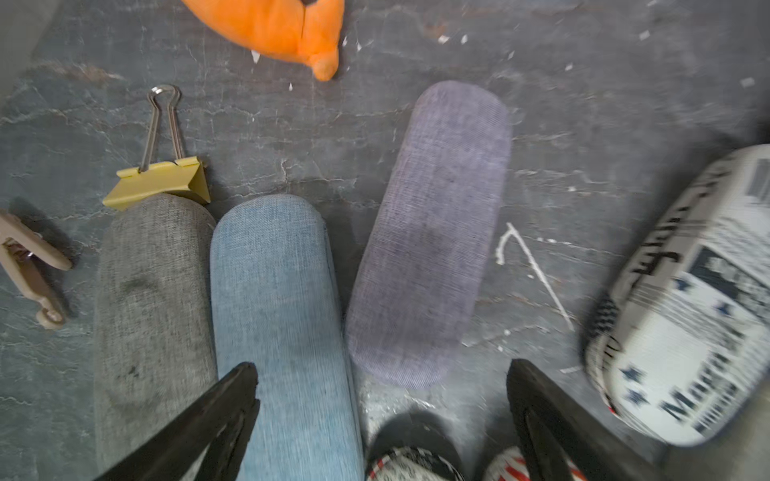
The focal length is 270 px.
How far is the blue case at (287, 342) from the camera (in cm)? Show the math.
Physical size ≈ 6.2 cm
Edges: (216, 355), (342, 333)
Size in the image = sqrt((342 - 216)^2 + (355 - 333)^2) = 128 px
Distance = focal length * physical size / size in the image = 270 * 6.2 / 128 = 13.1 cm
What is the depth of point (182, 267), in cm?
13.9
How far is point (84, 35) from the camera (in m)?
0.195
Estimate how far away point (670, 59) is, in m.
0.183
